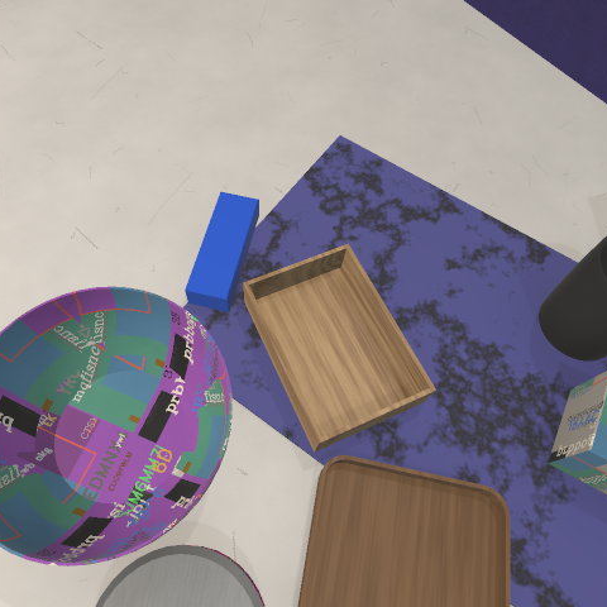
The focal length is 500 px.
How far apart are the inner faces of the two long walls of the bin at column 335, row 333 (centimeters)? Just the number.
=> 6.8
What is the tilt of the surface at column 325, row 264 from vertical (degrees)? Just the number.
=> 0
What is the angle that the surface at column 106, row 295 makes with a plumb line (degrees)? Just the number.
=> 7
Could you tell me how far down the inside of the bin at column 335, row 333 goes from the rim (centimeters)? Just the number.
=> 2.4
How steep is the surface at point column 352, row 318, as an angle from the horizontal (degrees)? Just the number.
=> 0
